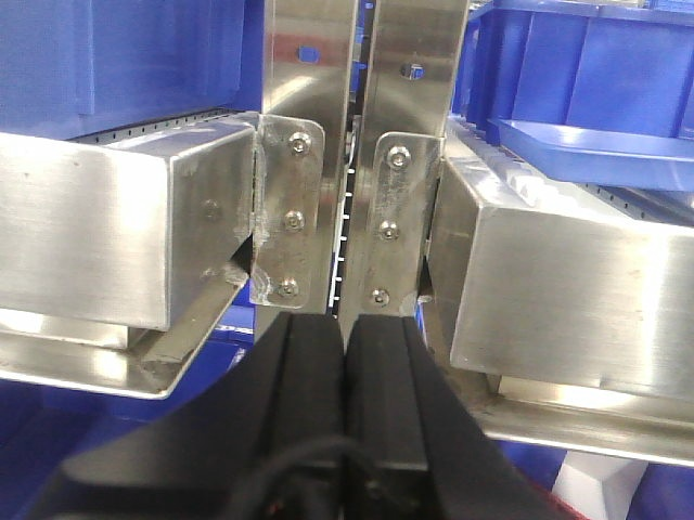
(1) How far is the bolted uprights at pixel 371,165 beyond the surface at 281,445 as seen from the camera?
Solution: About 24 cm
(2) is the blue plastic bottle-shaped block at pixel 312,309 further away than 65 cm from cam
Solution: I can't tell, because I don't see any blue plastic bottle-shaped block.
